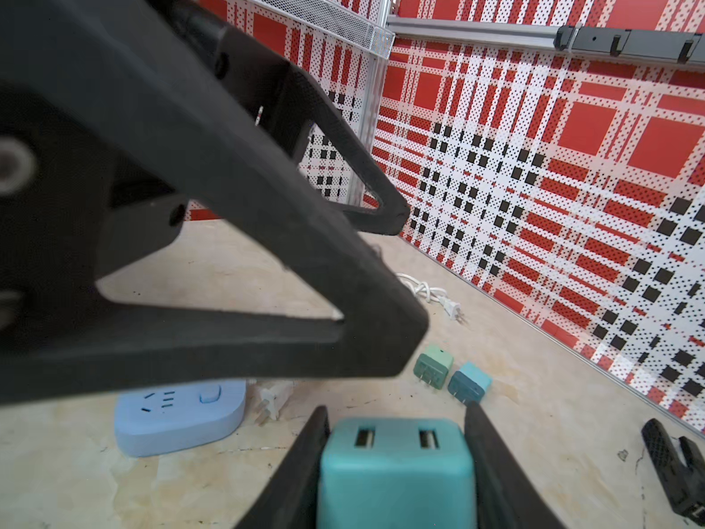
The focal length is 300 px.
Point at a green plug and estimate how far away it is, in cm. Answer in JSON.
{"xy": [431, 371], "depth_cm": 38.6}
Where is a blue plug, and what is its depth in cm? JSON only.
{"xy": [469, 383], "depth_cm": 37.5}
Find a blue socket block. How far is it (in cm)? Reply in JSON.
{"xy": [179, 415], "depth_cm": 25.3}
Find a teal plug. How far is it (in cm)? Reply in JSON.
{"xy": [396, 470], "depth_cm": 7.2}
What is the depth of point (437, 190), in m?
0.760
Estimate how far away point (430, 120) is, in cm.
73.7
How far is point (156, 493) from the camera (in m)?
0.230
